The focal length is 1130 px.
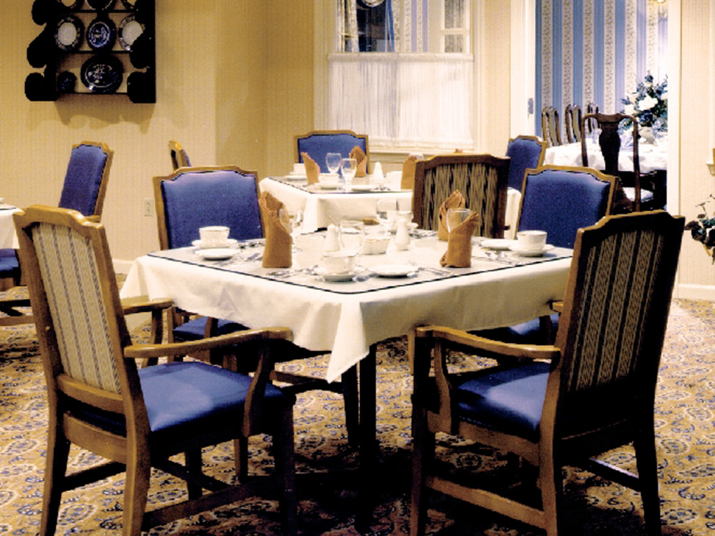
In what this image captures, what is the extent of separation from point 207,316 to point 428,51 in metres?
4.38

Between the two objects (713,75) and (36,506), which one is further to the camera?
(713,75)

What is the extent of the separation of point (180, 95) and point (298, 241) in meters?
3.83

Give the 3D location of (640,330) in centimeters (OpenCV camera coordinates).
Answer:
(73, 16, 288)

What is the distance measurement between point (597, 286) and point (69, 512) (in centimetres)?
172

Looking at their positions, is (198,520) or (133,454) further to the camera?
(198,520)

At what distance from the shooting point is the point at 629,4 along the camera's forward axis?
40.4 ft

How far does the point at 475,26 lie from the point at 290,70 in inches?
54.4

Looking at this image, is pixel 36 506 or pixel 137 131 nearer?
pixel 36 506

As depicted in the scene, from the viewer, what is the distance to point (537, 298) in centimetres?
339

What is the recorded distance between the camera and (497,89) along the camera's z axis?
24.1ft

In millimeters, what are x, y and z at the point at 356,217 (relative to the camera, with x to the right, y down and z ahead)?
(-3, -254, 5720)

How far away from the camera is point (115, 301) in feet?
8.77

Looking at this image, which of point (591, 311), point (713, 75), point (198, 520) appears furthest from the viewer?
point (713, 75)

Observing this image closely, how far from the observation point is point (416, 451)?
3.07 meters

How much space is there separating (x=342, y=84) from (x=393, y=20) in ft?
1.84

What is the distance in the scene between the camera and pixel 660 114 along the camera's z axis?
31.0 feet

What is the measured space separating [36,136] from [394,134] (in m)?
2.48

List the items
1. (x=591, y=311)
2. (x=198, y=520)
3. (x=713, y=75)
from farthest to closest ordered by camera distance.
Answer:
(x=713, y=75), (x=198, y=520), (x=591, y=311)

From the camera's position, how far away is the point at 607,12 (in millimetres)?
12413

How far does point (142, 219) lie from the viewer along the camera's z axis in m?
7.77

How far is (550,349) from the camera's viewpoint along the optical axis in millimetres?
2659

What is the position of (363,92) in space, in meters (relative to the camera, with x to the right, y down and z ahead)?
(0.04, -1.20, 7.77)
